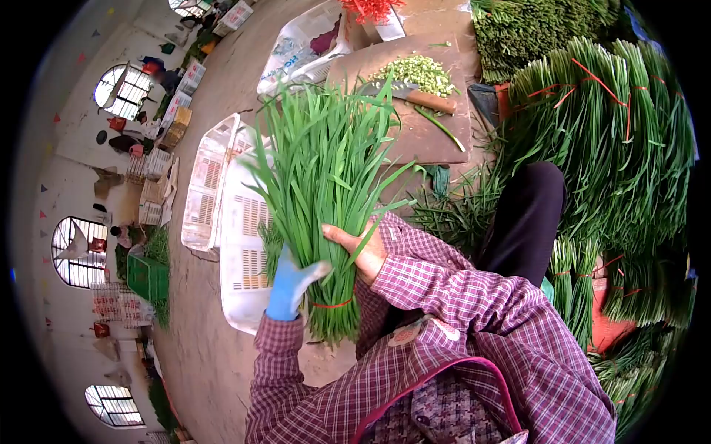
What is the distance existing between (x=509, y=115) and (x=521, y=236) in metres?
0.58

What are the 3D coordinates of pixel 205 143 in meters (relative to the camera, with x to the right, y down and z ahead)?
(-0.911, -0.443, 1.086)

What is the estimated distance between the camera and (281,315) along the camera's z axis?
0.32 meters

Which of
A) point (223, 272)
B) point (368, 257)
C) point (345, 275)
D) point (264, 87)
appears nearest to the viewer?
point (368, 257)

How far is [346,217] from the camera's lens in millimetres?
321

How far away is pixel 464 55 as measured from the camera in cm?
63.0

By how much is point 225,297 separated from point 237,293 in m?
0.07

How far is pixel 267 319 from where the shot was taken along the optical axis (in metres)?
0.31

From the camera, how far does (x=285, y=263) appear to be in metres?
0.34

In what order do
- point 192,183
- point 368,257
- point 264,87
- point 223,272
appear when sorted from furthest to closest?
point 192,183 → point 264,87 → point 223,272 → point 368,257

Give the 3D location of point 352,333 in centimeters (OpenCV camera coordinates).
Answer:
(-1.1, 23.2, 40.9)

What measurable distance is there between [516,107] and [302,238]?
814mm

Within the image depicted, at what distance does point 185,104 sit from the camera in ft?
7.45

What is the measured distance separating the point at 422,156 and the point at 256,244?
2.593ft

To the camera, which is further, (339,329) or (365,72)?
(365,72)

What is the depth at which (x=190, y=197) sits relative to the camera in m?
1.04

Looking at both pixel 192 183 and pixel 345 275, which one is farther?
pixel 192 183

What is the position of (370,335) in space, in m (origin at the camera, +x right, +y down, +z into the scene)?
(0.028, 0.262, 0.454)

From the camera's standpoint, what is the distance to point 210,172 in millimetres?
1143

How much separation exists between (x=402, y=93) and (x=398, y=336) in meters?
0.48

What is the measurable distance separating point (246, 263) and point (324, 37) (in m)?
1.21

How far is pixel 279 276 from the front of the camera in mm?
329

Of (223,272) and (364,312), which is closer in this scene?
(364,312)
